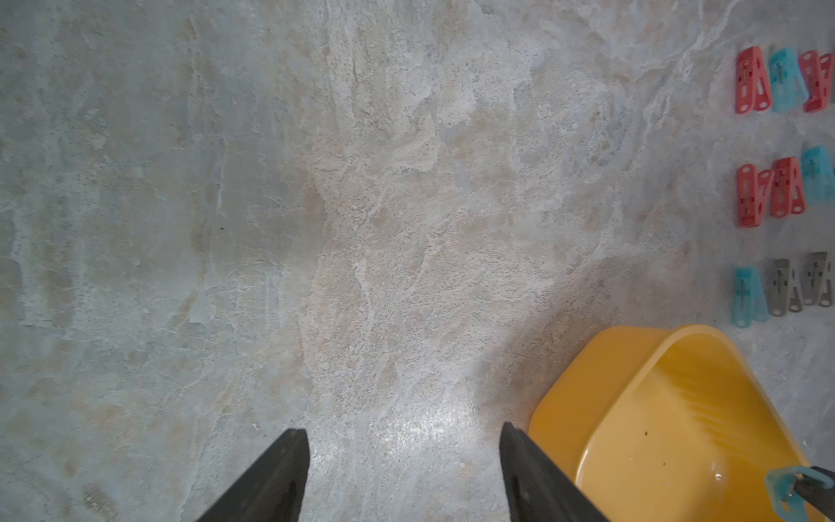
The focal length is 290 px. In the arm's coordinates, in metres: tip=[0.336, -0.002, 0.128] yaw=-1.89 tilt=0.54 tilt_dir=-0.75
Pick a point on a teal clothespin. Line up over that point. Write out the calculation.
Teal clothespin: pixel (749, 296)
Going straight down, the gripper lands at: (367, 352)
Error right in the image ≈ 0.369 m
Error up in the image ≈ 0.030 m
Image right, in the arm's axes = (cos(yaw), sin(yaw)) = (cos(-1.89), sin(-1.89)) = (-0.314, -0.949)
Image up, in the arm's axes = (-sin(yaw), cos(yaw)) = (0.949, -0.314)
Move = error right · image right + error up · image up = 0.369 · (-0.314, -0.949) + 0.030 · (0.949, -0.314) = (-0.087, -0.360) m
Target = tip + move = (0.336, -0.002) + (-0.087, -0.360) = (0.249, -0.362) m
Distance to move = √((-0.087)² + (-0.360)²) = 0.370 m
Lined up before moving (within 0.02 m)? 0.370 ≥ 0.02, so no
